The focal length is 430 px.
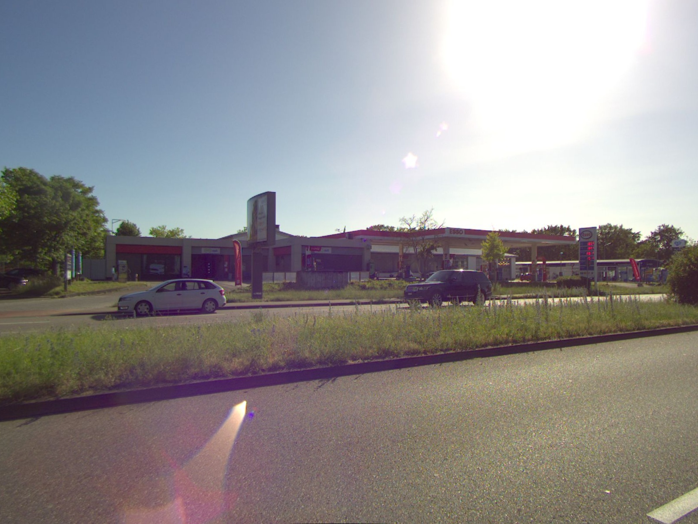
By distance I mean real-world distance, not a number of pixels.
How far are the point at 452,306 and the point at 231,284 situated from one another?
11397 millimetres

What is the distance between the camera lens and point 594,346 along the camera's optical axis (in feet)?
26.1

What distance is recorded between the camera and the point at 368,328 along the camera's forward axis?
7481 millimetres

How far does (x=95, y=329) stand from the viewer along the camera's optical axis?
6.60 meters

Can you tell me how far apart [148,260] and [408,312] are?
138ft

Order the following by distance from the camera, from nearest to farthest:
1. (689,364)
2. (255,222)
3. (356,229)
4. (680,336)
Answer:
(689,364) < (680,336) < (255,222) < (356,229)

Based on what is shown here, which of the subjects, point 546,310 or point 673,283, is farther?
point 673,283

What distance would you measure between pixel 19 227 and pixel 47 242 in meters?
2.63

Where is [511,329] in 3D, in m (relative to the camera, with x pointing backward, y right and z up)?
(-8.22, 3.09, -1.24)

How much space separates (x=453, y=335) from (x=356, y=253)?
1626 inches

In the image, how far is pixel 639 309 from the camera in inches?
450

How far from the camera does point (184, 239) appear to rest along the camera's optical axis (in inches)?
1792

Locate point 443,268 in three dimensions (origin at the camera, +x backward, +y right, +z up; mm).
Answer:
(-50546, 11014, -722)

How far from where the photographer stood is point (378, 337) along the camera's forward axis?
6.80 m

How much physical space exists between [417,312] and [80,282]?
86.3ft

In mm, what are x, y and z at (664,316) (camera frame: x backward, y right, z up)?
(-11228, 8157, -1358)

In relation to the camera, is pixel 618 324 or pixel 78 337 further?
pixel 618 324

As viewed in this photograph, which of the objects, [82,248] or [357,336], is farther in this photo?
[82,248]

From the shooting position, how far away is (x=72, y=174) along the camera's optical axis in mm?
42333

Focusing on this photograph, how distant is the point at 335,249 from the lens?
4726cm

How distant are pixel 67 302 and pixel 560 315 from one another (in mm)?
19756

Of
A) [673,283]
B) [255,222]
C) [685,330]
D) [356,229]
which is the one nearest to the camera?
[685,330]

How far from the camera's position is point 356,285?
30556mm
